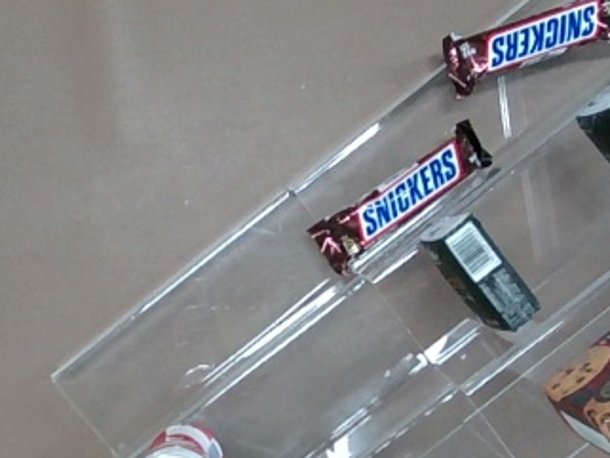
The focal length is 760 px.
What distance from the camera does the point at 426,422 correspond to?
490mm

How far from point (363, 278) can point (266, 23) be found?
0.679ft

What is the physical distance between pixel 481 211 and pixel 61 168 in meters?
0.327

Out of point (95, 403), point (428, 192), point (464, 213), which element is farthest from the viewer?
point (95, 403)

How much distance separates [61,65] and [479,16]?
1.048 feet

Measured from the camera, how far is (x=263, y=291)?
58.4 centimetres

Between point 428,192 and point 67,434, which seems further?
point 67,434

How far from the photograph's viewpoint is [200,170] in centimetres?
58.9

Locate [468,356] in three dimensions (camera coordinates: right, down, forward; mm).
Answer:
(120, 94, 550)

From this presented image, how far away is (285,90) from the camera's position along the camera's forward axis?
1.946ft

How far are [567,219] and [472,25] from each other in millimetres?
166

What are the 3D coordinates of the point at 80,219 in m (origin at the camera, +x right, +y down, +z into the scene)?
(-0.173, -0.007, 0.582)

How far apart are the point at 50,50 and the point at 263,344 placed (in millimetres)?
276

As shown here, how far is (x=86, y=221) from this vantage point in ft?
1.910

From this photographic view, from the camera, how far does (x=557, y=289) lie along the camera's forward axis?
0.586 metres

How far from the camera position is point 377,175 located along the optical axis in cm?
59.0

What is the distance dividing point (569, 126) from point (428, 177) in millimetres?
118

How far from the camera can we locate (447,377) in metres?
0.551

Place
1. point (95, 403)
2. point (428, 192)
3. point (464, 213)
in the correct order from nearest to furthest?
1. point (464, 213)
2. point (428, 192)
3. point (95, 403)

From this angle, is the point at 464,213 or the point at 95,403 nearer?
the point at 464,213

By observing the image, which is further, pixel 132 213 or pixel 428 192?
pixel 132 213

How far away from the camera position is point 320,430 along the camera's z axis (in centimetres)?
58.6

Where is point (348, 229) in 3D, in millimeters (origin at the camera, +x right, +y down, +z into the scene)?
(29, 1, 508)
